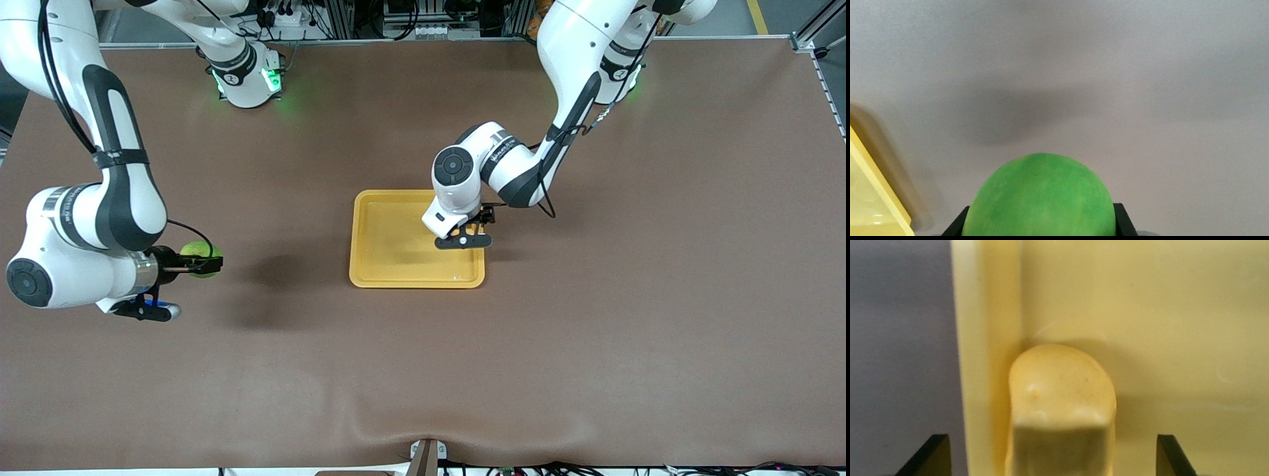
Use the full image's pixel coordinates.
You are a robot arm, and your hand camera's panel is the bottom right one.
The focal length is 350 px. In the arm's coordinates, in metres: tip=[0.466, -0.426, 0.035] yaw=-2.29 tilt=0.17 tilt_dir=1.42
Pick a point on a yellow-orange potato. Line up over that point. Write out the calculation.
Yellow-orange potato: pixel (1059, 417)
Going straight down, the gripper lands at: (1057, 450)
Gap right in the image ≈ 0.002 m
Gap up in the image ≈ 0.019 m
Image right, in the arm's axes = (cos(yaw), sin(yaw)) = (cos(-2.29), sin(-2.29)) = (-0.659, -0.752)
Image up, in the arm's axes = (-sin(yaw), cos(yaw)) = (0.752, -0.659)
Move = gap right × image right + gap up × image up = 0.002 × (-0.659, -0.752) + 0.019 × (0.752, -0.659) = (0.013, -0.014) m
Goal = tip + move = (0.466, -0.426) + (0.013, -0.014) = (0.479, -0.440) m
Length of the move = √(0.013² + (-0.014)²) = 0.019 m
Lined up before the move (within 0.02 m)? 0.019 < 0.02, so yes
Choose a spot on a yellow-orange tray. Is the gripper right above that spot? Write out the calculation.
Yellow-orange tray: pixel (1200, 304)
Going straight down, the gripper lands at: (1057, 450)
Gap right in the image ≈ 0.071 m
Gap up in the image ≈ 0.068 m
Image right, in the arm's axes = (cos(yaw), sin(yaw)) = (cos(-2.29), sin(-2.29)) = (-0.659, -0.752)
Image up, in the arm's axes = (-sin(yaw), cos(yaw)) = (0.752, -0.659)
Move = gap right × image right + gap up × image up = 0.071 × (-0.659, -0.752) + 0.068 × (0.752, -0.659) = (0.004, -0.098) m
Goal = tip + move = (0.466, -0.426) + (0.004, -0.098) = (0.470, -0.524) m
Length of the move = √(0.004² + (-0.098)²) = 0.098 m
Lined up (within 0.02 m)? 0.098 ≥ 0.02, so no
